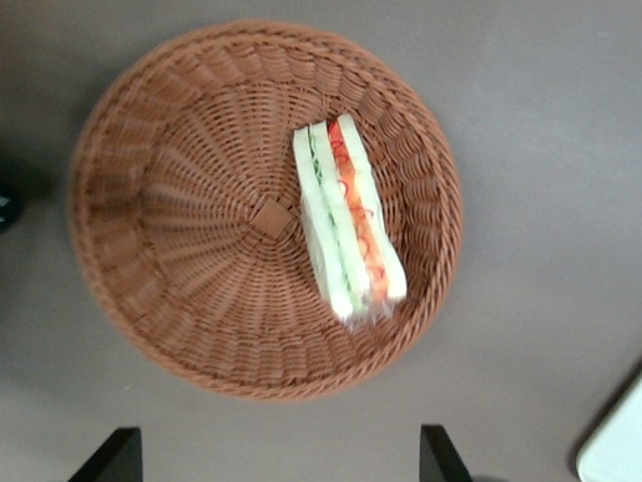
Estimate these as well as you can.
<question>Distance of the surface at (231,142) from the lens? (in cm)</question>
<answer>37.8 centimetres.</answer>
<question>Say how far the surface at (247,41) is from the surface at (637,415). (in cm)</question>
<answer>49.2 centimetres.</answer>
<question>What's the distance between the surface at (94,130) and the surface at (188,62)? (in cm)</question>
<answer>8.1 centimetres.</answer>
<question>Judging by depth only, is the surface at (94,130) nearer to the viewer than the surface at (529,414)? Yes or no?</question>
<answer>Yes.</answer>
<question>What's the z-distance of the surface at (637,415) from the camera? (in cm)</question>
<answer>45.8 centimetres.</answer>
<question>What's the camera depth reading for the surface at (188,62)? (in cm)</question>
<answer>33.9 centimetres.</answer>
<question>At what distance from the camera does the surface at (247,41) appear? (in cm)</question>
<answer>32.6 centimetres.</answer>
